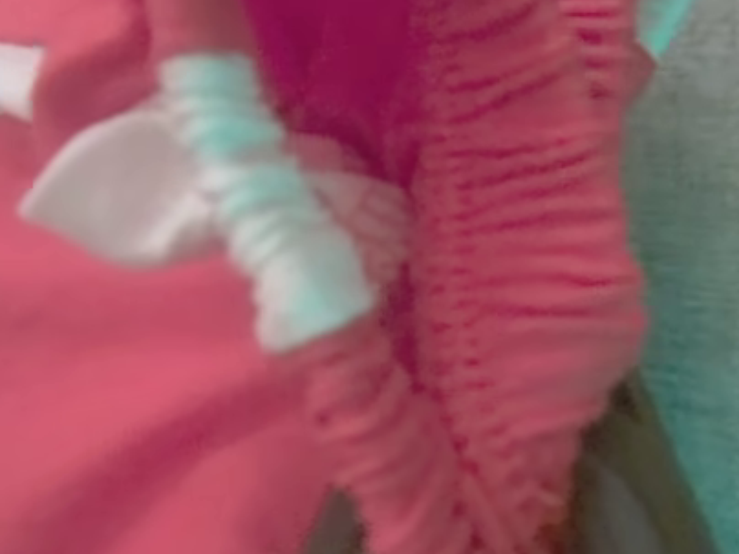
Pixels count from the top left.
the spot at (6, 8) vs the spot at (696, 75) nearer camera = the spot at (696, 75)
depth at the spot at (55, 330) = 128 millimetres
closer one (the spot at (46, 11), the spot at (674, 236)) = the spot at (674, 236)
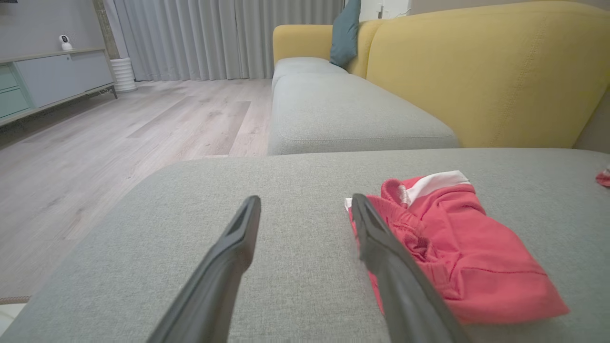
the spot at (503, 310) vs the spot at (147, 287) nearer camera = the spot at (503, 310)
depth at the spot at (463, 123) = 700 millimetres
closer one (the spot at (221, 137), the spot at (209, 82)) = the spot at (221, 137)
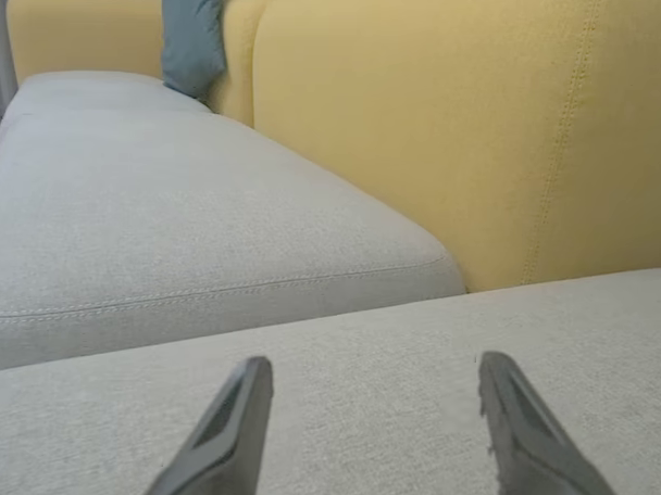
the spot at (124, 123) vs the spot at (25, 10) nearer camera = the spot at (124, 123)
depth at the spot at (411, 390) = 287 millimetres
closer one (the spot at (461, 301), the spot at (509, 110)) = the spot at (461, 301)
